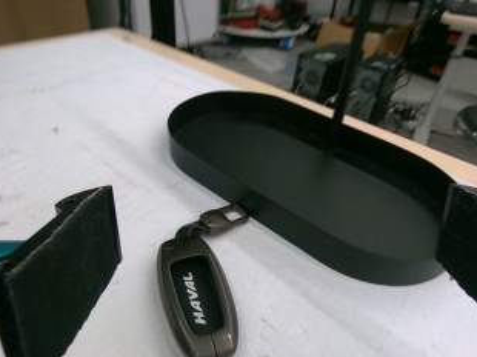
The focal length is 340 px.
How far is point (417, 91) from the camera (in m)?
2.418
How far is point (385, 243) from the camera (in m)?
0.268
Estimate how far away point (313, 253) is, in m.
0.250
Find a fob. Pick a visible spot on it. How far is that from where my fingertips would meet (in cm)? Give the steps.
Where the fingertips would meet: at (267, 203), depth: about 11.2 cm
Fob: at (194, 290), depth: about 20.5 cm
Ahead = object depth - fingertip depth = 20.5 - 11.2 = 9.3 cm
Right of the fingertips: about -3.7 cm
Down from the fingertips: about 5.9 cm
Distance = sqrt(ahead^2 + right^2 + down^2) = sqrt(9.3^2 + (-3.7)^2 + 5.9^2) = 11.6 cm
